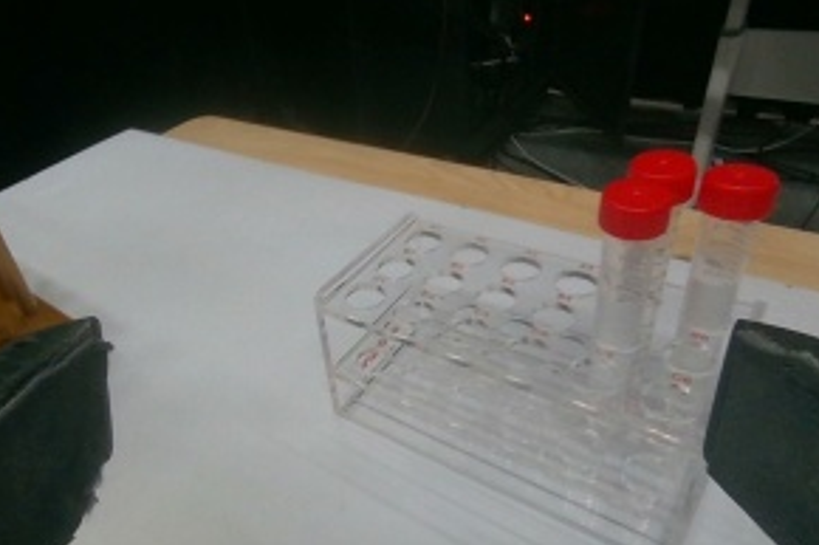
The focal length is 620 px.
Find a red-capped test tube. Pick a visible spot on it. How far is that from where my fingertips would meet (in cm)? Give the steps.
Where the fingertips would meet: at (391, 342), depth ≈ 11.2 cm
Red-capped test tube: at (738, 199), depth ≈ 18.5 cm
Ahead = object depth - fingertip depth = 18.5 - 11.2 = 7.3 cm
Right of the fingertips ≈ 11.1 cm
Down from the fingertips ≈ -3.9 cm
Total distance = √(ahead² + right² + down²) = √(7.3² + 11.1² + (-3.9)²) = 13.8 cm
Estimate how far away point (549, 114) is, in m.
2.068
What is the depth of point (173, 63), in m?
1.466
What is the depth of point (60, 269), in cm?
44.4
